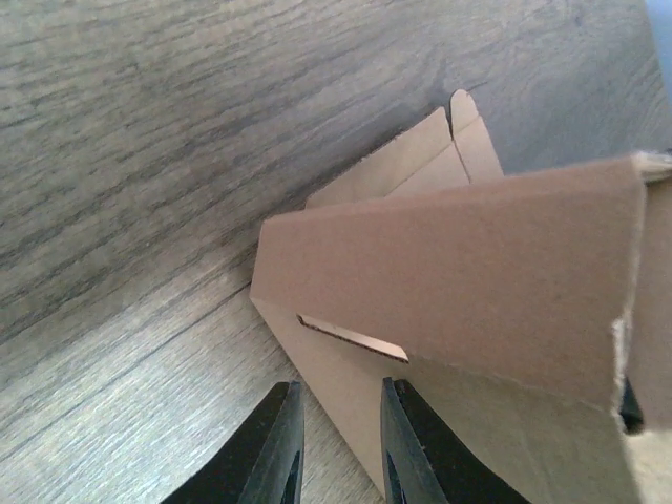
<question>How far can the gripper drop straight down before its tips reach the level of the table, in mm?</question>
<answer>90 mm</answer>
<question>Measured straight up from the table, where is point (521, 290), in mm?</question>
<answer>129 mm</answer>
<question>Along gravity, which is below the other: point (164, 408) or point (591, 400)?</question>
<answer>Point (164, 408)</answer>
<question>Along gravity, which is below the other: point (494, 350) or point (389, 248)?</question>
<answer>Point (389, 248)</answer>
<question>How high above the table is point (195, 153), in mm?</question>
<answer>0 mm</answer>
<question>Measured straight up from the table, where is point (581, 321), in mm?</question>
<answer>139 mm</answer>
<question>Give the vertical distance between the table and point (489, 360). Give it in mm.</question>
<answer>124 mm</answer>
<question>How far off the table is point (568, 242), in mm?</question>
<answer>137 mm</answer>
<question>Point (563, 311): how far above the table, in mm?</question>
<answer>136 mm</answer>
